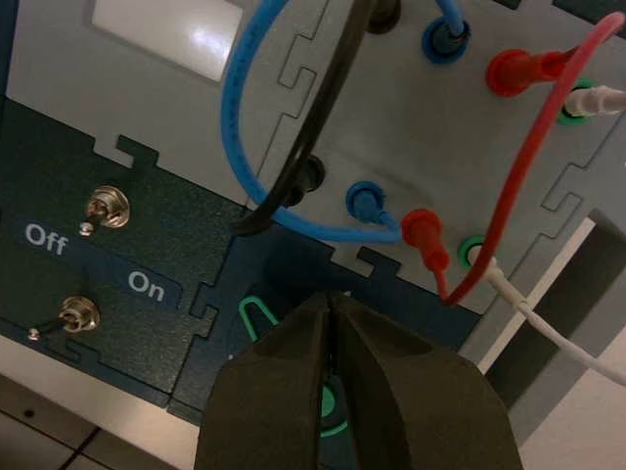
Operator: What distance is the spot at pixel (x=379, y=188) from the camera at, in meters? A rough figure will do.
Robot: It's 0.15 m away.
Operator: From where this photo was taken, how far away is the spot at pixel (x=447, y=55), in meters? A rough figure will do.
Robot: I'd say 0.13 m.
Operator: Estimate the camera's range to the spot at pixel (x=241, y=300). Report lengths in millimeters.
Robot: Somewhere near 169 mm.
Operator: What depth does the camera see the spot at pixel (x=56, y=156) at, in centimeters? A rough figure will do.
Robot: 16 cm.
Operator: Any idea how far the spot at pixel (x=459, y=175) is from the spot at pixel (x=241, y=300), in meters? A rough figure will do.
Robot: roughly 0.10 m
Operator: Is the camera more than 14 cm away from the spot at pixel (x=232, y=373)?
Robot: No.
